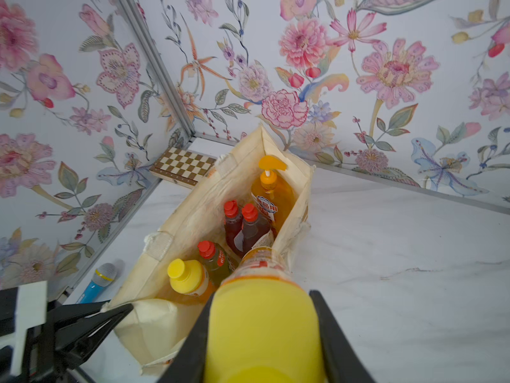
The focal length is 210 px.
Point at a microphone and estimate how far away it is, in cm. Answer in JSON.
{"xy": [103, 275], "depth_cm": 56.5}
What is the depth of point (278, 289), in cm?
7.3
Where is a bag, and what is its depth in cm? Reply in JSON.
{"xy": [195, 222], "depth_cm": 38.5}
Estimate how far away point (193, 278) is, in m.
0.356
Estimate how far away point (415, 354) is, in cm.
42.1
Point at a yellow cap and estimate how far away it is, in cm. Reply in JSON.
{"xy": [184, 272], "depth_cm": 33.9}
